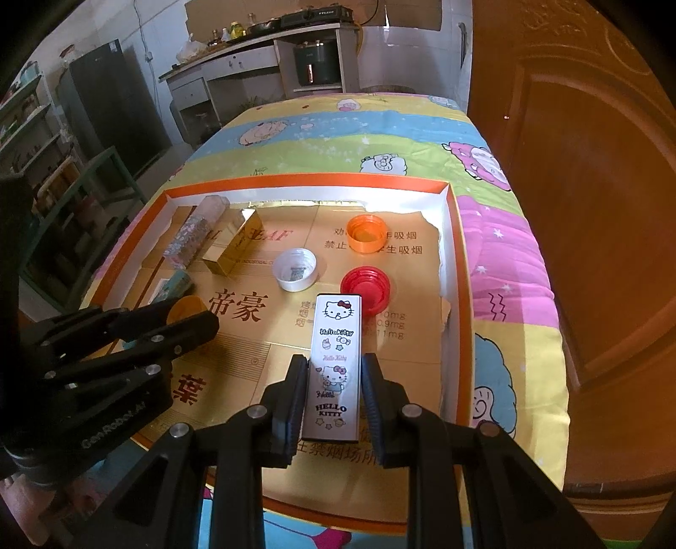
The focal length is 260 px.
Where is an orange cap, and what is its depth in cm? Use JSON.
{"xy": [367, 231], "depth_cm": 19.2}
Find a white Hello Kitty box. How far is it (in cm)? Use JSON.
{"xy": [332, 405], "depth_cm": 10.6}
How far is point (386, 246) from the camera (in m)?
0.187
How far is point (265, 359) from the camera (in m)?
0.151
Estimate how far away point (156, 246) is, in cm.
22.9
